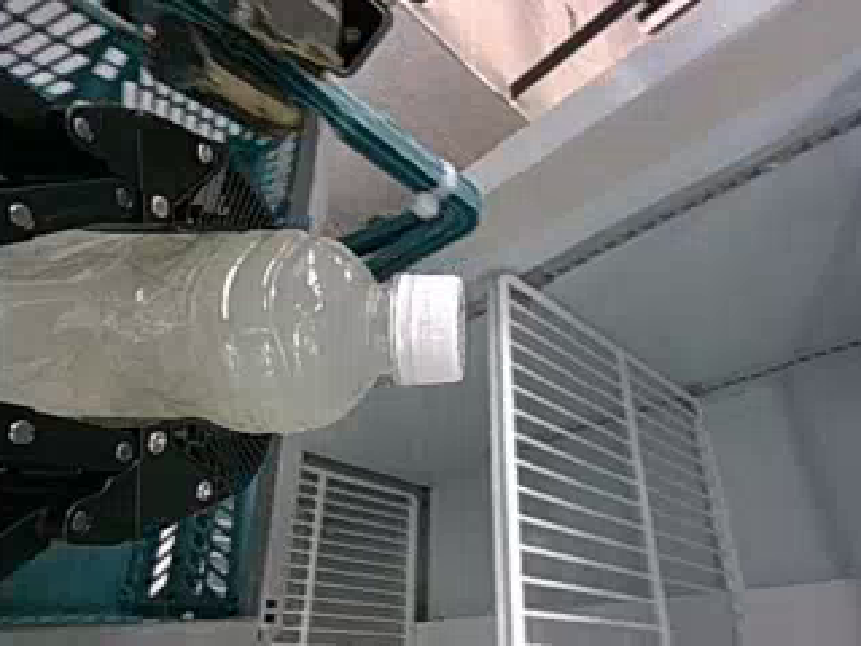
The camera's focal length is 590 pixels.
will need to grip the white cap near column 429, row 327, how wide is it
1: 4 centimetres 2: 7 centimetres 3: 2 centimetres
3
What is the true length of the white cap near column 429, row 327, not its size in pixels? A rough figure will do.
3 centimetres
